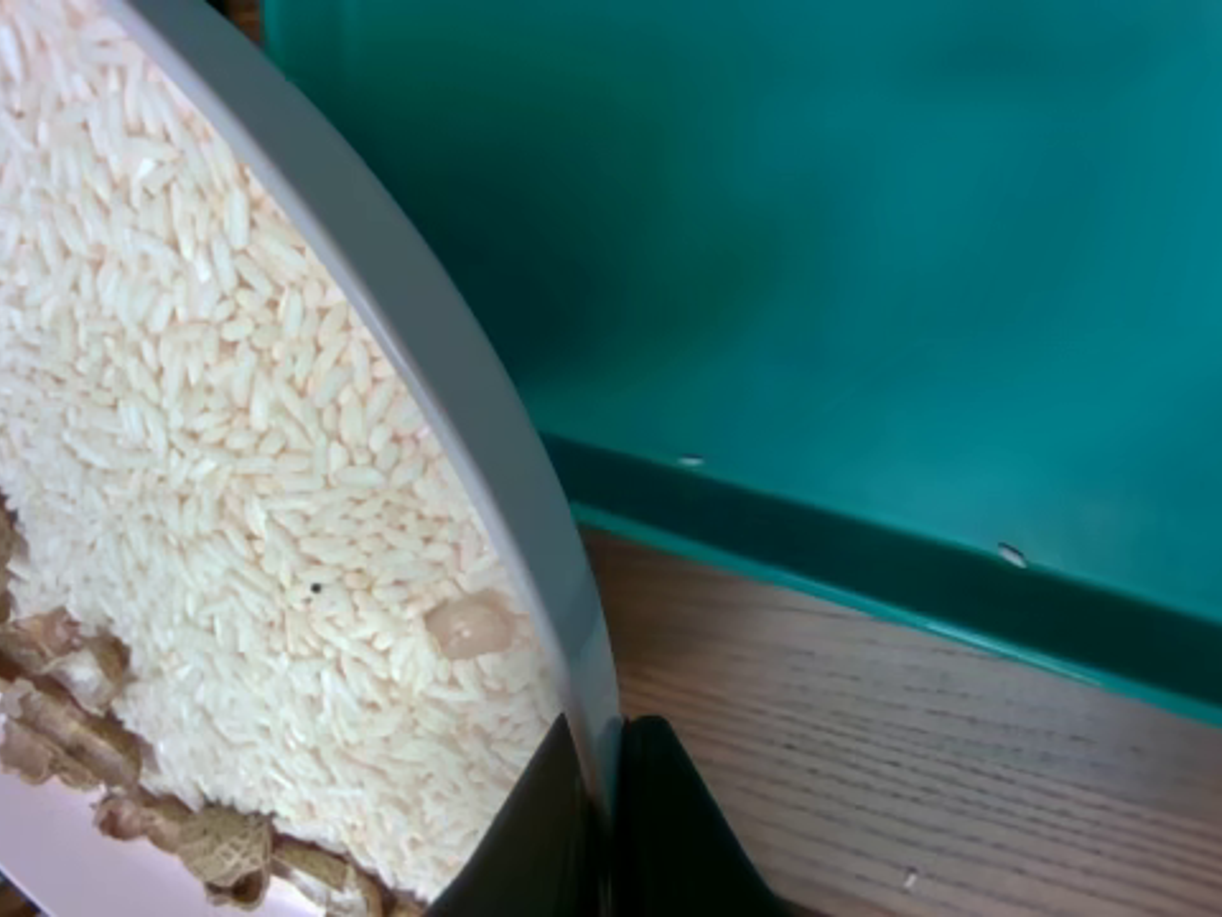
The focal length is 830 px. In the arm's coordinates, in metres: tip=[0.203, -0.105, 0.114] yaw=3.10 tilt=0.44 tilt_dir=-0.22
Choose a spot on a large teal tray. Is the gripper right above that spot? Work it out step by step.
Large teal tray: at (943, 276)
Spot straight below the gripper: (821, 432)
Offset right in the image ≈ 0.021 m
Offset up in the image ≈ 0.039 m
Image right, in the arm's axes = (cos(yaw), sin(yaw)) = (cos(3.10), sin(3.10)) = (-0.999, 0.042)
Image up, in the arm's axes = (-sin(yaw), cos(yaw)) = (-0.042, -0.999)
Move = offset right * image right + offset up * image up = 0.021 * (-0.999, 0.042) + 0.039 * (-0.042, -0.999) = (-0.023, -0.038) m
Goal = tip + move = (0.203, -0.105) + (-0.023, -0.038) = (0.180, -0.143) m
Distance to move = sqrt((-0.023)^2 + (-0.038)^2) = 0.044 m
Lined up (within 0.02 m)? 0.044 >= 0.02, so no
